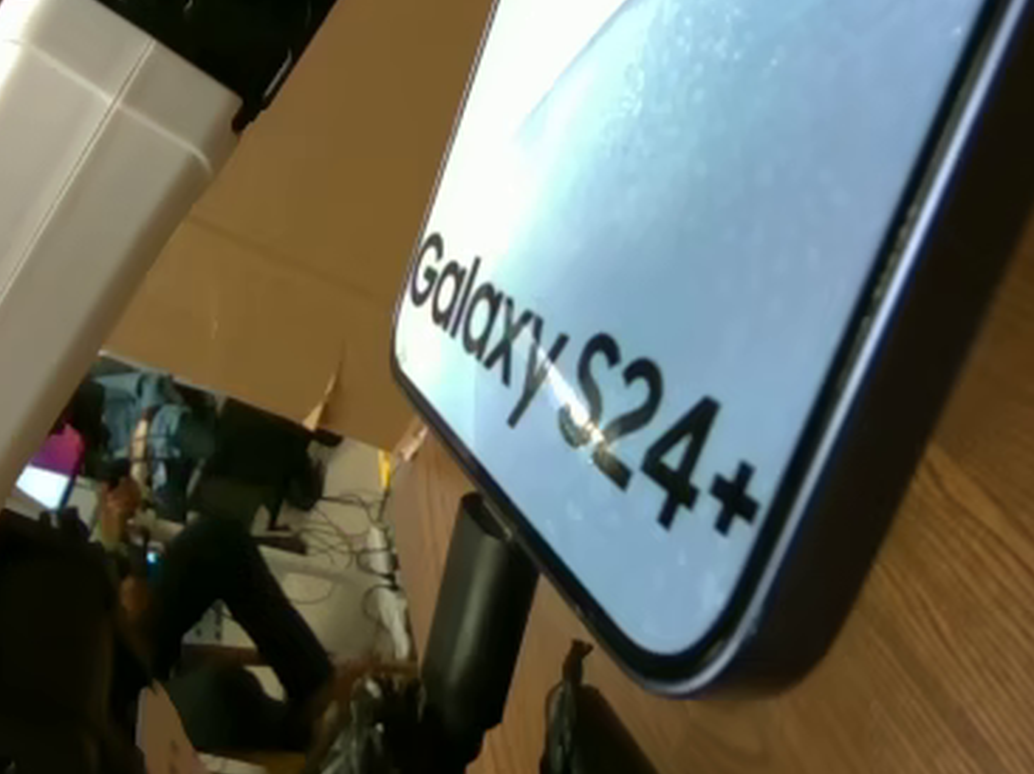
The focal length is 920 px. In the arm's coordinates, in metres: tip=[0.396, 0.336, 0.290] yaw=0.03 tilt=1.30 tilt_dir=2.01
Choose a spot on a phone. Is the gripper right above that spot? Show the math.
Phone: pixel (781, 74)
Where the gripper would land: (499, 728)
Offset right in the image ≈ 0.061 m
Offset up in the image ≈ 0.022 m
Image right, in the arm's axes = (cos(yaw), sin(yaw)) = (cos(0.03), sin(0.03)) = (1.000, 0.030)
Image up, in the arm's axes = (-sin(yaw), cos(yaw)) = (-0.030, 1.000)
Move = offset right · image right + offset up · image up = 0.061 · (1.000, 0.030) + 0.022 · (-0.030, 1.000) = (0.060, 0.024) m
Goal = tip + move = (0.396, 0.336) + (0.060, 0.024) = (0.456, 0.360) m
Distance to move = √(0.060² + 0.024²) = 0.065 m
Lined up (within 0.02 m)? 0.065 ≥ 0.02, so no
